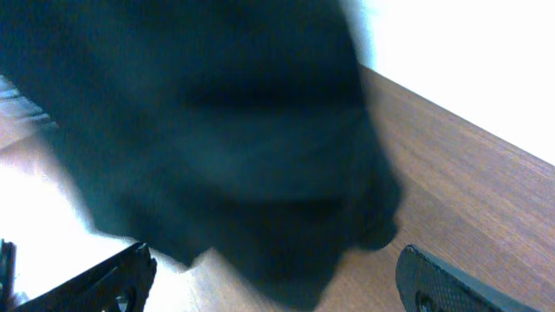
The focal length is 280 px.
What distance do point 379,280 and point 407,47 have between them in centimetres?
37.6

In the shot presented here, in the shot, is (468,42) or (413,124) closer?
(468,42)

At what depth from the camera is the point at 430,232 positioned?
0.349m

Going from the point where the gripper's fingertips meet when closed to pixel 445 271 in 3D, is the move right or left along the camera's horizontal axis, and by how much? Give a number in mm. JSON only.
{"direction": "right", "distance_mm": 44}

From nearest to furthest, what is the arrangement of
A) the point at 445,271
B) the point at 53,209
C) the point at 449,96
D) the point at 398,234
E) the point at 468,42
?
1. the point at 445,271
2. the point at 398,234
3. the point at 468,42
4. the point at 449,96
5. the point at 53,209

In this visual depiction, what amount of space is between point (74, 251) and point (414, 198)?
52.8 cm

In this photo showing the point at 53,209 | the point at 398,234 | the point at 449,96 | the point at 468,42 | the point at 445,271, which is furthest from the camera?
the point at 53,209

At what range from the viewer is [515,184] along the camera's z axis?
36.3 cm

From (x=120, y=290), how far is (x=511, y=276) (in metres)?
0.385

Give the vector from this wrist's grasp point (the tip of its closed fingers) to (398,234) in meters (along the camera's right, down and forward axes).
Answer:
(0.157, 0.066, 0.261)

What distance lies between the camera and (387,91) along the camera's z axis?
0.530 m

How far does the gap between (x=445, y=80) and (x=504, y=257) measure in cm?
27.0

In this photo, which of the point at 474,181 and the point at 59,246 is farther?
the point at 59,246

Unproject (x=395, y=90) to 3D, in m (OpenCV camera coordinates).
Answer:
(0.225, -0.121, 0.526)

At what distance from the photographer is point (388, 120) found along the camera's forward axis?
482 millimetres

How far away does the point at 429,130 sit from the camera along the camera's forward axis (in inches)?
17.69

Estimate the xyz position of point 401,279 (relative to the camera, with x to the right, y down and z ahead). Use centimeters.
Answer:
(4.2, 4.1, 9.3)

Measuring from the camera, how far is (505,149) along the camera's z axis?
0.399 metres

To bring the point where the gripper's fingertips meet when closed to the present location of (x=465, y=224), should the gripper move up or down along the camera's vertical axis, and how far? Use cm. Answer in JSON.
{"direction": "down", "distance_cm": 5.1}

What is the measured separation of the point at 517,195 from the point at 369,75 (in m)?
0.324

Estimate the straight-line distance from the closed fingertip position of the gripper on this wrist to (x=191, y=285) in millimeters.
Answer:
330

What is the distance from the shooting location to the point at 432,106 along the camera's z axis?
481 mm

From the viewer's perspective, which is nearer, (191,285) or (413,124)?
(191,285)

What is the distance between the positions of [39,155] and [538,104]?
930 mm

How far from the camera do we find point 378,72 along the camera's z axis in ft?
1.871

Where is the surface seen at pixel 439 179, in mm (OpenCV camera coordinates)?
(230, 35, 392)

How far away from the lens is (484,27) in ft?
1.163
